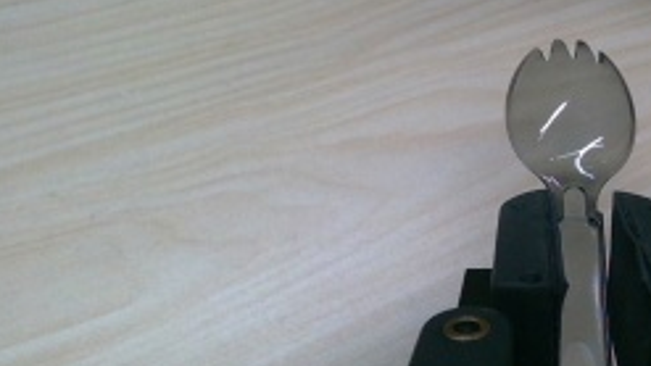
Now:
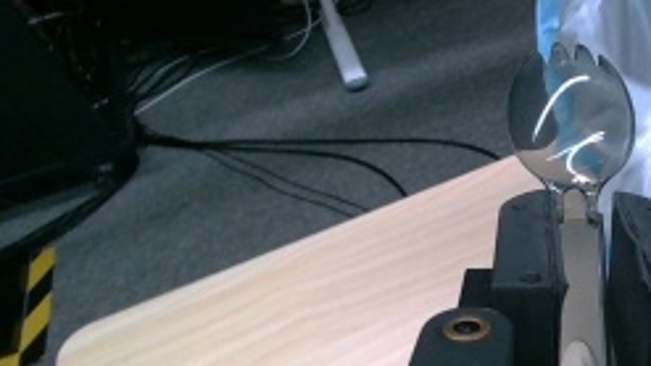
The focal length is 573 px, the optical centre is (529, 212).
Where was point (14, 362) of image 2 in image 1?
out of view
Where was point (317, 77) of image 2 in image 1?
out of view
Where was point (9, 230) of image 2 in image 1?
out of view
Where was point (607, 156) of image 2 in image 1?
moved
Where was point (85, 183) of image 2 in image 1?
out of view
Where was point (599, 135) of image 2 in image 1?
moved
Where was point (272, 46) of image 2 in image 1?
out of view
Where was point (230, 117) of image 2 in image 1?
out of view
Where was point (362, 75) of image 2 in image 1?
out of view
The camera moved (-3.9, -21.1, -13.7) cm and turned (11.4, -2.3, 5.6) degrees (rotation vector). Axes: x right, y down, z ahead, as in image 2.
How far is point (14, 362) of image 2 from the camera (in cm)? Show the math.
In image 1: out of view, so can't triangulate
Estimated depth: about 116.3 cm
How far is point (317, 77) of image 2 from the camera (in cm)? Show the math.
In image 1: out of view, so can't triangulate
Estimated depth: about 180.4 cm
